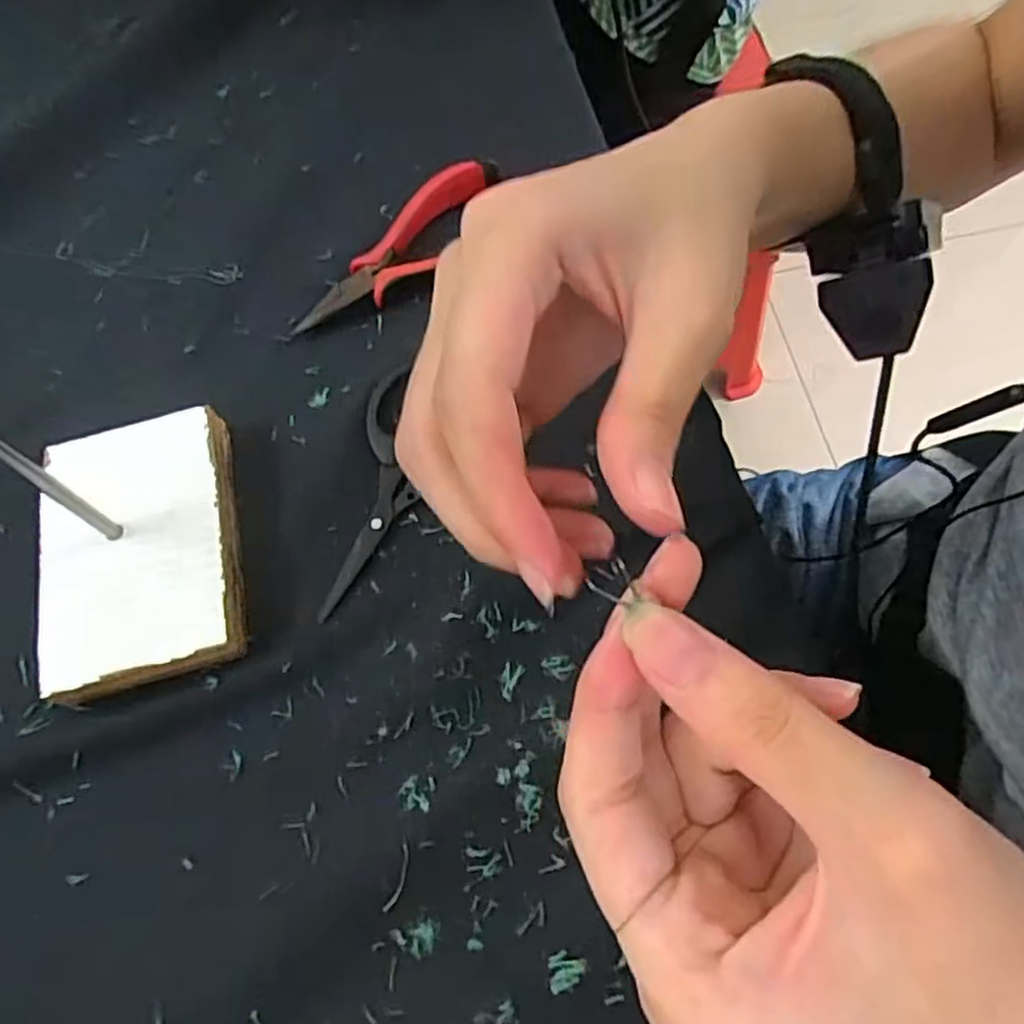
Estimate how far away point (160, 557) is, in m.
0.27
